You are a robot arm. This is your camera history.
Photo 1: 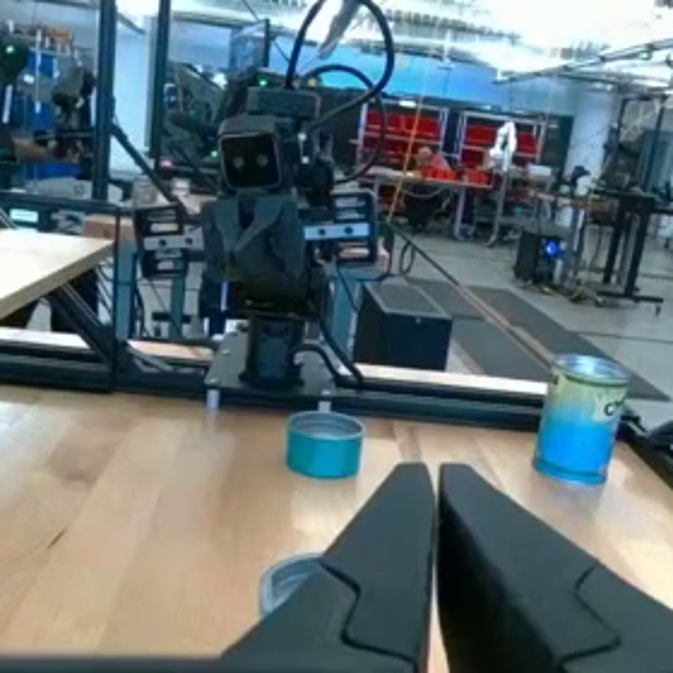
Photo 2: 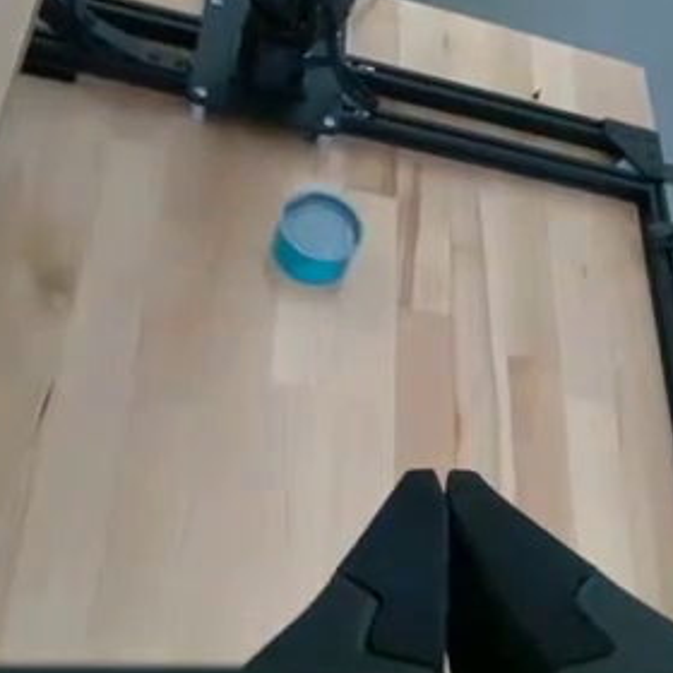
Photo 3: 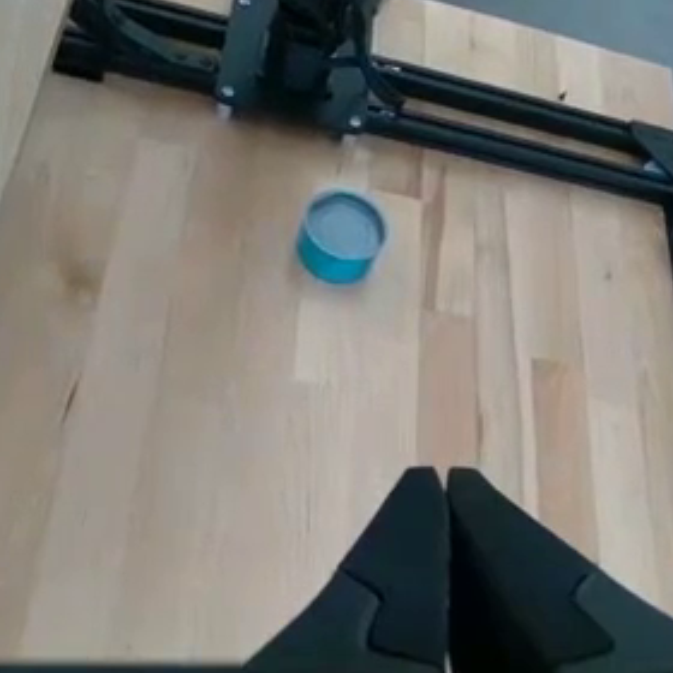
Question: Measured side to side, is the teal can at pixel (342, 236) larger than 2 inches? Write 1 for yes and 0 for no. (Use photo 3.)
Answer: 1

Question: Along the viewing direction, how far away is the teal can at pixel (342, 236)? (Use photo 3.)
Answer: about 23.1 inches

